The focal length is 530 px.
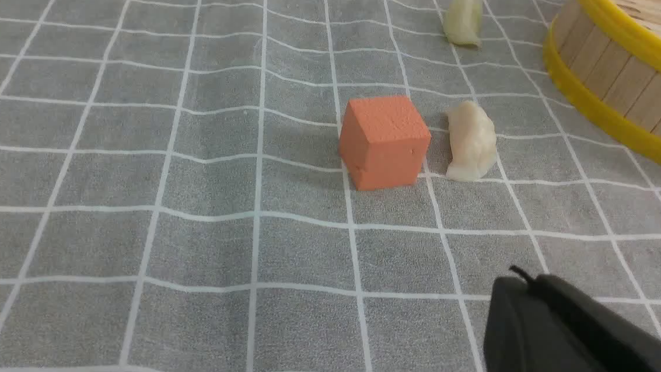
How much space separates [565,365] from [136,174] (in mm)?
238

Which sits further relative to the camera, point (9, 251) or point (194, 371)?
point (9, 251)

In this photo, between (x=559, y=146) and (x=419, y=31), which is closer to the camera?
(x=559, y=146)

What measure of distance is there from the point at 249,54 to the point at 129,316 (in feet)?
0.661

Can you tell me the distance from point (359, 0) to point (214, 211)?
0.838 feet

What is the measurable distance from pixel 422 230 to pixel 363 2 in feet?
0.779

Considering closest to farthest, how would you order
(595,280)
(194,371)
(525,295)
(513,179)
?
(525,295)
(194,371)
(595,280)
(513,179)

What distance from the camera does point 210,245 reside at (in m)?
0.249

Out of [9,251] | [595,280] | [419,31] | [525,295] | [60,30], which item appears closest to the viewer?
[525,295]

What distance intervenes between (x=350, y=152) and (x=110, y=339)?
14.9 cm

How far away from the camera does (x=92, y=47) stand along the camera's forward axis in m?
0.342

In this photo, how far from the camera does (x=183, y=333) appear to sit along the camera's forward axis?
0.217 m

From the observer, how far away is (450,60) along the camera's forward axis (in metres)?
0.394

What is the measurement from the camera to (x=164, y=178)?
0.273 m

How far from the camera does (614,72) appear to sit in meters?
0.346

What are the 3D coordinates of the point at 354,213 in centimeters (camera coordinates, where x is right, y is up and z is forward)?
(1.3, -1.4, 27.6)

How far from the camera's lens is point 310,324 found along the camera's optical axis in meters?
0.229

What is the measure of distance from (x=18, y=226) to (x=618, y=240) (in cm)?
30.4

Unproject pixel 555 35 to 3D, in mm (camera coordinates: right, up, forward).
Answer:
(171, 115, 407)

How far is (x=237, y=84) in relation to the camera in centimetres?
33.3

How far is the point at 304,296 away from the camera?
23.7 cm

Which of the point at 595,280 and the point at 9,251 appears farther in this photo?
the point at 595,280

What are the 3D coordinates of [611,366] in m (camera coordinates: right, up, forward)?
(0.045, -0.029, 0.085)
